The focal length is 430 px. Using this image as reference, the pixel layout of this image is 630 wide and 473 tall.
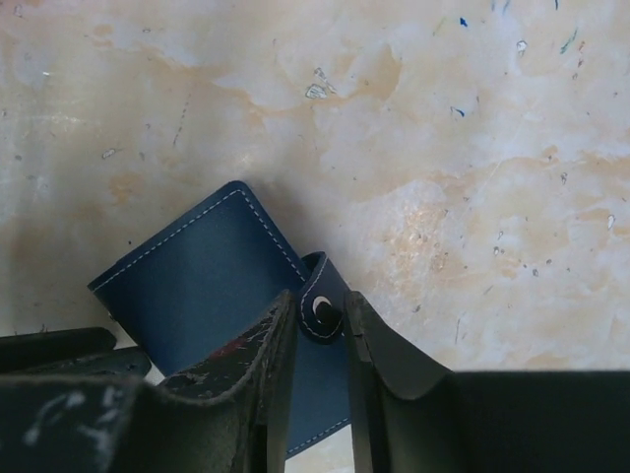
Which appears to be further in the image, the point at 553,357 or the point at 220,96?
the point at 553,357

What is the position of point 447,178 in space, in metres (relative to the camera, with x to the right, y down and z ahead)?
(0.055, -0.024, 0.176)

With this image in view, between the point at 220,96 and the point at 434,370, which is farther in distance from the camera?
the point at 220,96

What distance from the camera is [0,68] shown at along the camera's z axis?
166 mm

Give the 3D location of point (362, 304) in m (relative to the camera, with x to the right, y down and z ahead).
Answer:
(0.014, 0.020, 0.126)

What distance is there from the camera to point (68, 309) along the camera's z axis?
184mm

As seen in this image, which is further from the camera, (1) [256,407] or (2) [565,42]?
(2) [565,42]

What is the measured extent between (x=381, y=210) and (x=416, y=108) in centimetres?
4.3

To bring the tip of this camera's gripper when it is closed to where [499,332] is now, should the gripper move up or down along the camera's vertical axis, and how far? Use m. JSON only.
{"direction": "down", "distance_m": 0.022}

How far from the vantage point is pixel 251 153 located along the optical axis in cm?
17.3

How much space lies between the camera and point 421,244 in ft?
0.59

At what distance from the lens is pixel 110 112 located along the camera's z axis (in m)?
0.17

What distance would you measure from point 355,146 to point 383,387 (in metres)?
0.12

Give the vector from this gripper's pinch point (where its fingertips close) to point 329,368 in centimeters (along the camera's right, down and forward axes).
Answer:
(0.3, 2.9, 1.4)

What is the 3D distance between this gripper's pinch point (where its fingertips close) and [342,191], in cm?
4.9

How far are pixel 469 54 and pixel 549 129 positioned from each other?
1.82 inches

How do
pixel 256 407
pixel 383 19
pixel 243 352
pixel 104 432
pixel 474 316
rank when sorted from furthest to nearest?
pixel 474 316
pixel 383 19
pixel 243 352
pixel 256 407
pixel 104 432

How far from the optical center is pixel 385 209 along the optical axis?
0.18m

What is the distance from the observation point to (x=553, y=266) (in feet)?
0.60

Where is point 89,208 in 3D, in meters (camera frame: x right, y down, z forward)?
(-0.092, -0.011, 0.176)

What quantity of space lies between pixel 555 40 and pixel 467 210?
76 mm

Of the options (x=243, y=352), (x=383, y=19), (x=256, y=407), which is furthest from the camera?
(x=383, y=19)

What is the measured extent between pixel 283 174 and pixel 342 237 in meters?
0.04

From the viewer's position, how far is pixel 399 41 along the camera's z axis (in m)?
0.17

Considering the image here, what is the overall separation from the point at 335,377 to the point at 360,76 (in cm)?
11.8

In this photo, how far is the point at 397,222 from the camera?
17.9 centimetres

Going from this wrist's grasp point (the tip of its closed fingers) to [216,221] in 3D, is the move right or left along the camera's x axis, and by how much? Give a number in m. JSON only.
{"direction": "left", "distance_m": 0.039}
